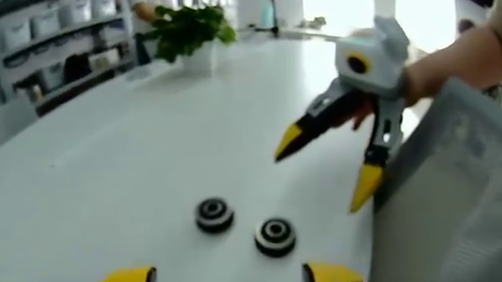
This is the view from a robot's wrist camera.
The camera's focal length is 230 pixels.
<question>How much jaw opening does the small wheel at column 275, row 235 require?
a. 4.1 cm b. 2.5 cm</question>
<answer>a</answer>
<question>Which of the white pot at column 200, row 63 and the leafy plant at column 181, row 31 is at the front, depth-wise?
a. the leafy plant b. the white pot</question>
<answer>a</answer>
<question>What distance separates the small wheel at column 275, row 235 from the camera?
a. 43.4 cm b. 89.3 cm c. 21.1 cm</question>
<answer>c</answer>
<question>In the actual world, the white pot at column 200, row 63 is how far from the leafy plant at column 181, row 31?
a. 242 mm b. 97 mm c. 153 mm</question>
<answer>c</answer>
